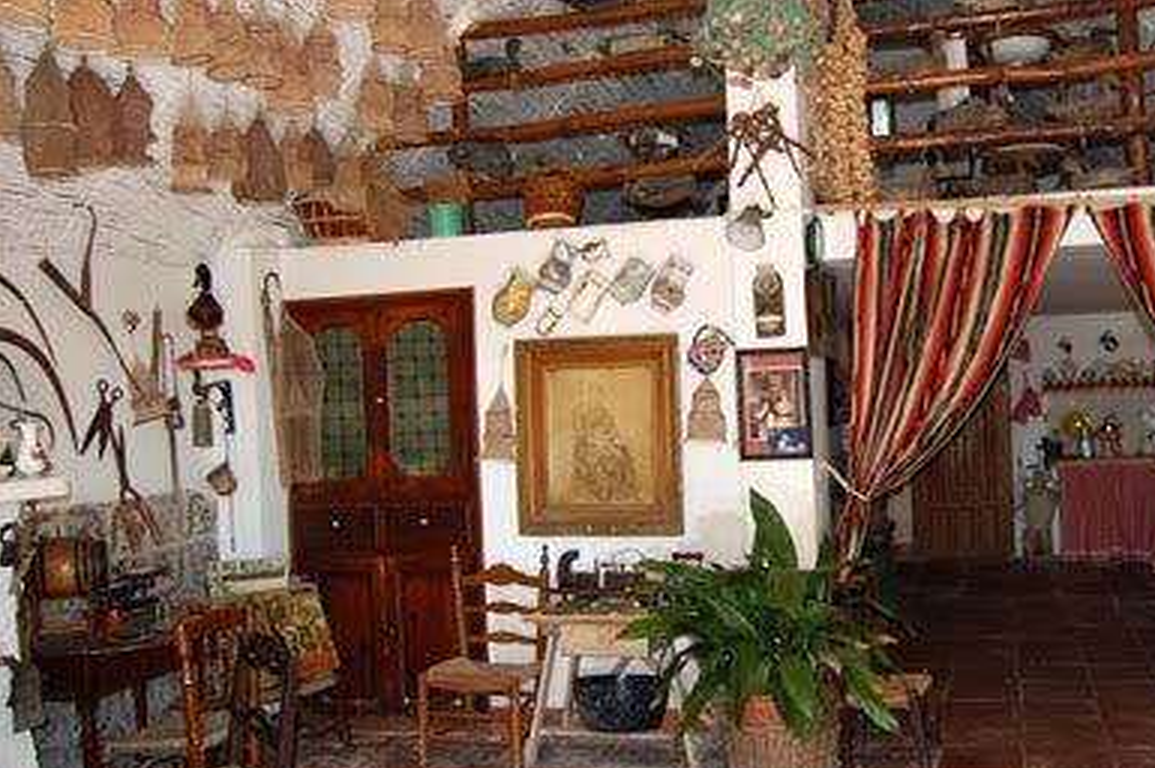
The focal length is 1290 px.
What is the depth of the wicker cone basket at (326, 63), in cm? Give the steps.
Edges: (317, 20), (330, 98)
Actual span ≈ 26.6 cm
Span in pixels = sqrt((330 - 317)^2 + (98 - 20)^2) = 79 px
Depth = focal length * actual span / span in pixels = 1290 * 26.6 / 79 = 434.4 cm
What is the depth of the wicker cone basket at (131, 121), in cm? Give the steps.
Edges: (130, 66), (129, 165)
Actual span ≈ 31.7 cm
Span in pixels = sqrt((130 - 129)^2 + (165 - 66)^2) = 99 px
Depth = focal length * actual span / span in pixels = 1290 * 31.7 / 99 = 413.1 cm
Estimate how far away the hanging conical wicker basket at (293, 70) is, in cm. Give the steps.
Edges: (285, 22), (298, 117)
Actual span ≈ 32.2 cm
Span in pixels = sqrt((298 - 285)^2 + (117 - 22)^2) = 96 px
Depth = focal length * actual span / span in pixels = 1290 * 32.2 / 96 = 432.7 cm
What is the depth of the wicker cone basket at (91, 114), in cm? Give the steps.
Edges: (85, 61), (100, 166)
Actual span ≈ 32.8 cm
Span in pixels = sqrt((100 - 85)^2 + (166 - 61)^2) = 106 px
Depth = focal length * actual span / span in pixels = 1290 * 32.8 / 106 = 399.2 cm
